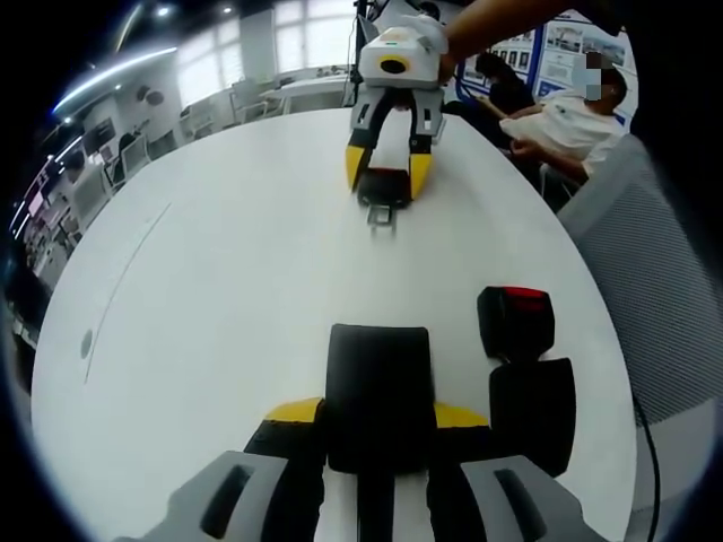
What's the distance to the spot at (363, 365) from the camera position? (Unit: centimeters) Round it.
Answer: about 10 cm
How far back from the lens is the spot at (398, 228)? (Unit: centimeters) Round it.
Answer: about 21 cm
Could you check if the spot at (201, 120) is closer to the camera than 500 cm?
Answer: yes
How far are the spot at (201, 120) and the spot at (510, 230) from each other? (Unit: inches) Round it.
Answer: about 178 in
